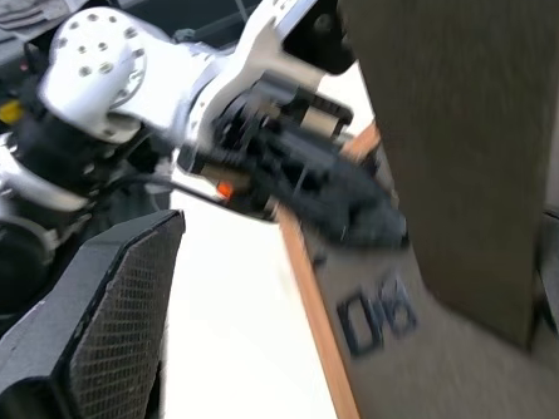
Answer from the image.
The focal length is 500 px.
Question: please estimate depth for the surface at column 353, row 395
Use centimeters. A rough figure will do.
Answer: Depth: 17 centimeters.

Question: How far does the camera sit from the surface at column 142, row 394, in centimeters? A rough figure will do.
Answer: Approximately 8 centimeters.

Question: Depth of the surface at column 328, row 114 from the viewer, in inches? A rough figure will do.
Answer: Approximately 9 inches.

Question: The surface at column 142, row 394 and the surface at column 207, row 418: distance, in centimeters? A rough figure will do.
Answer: About 25 centimeters, straight-line.

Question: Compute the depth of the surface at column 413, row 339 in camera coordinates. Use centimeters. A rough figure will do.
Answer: Maybe 16 centimeters.

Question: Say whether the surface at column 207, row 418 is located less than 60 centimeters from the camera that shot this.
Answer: yes

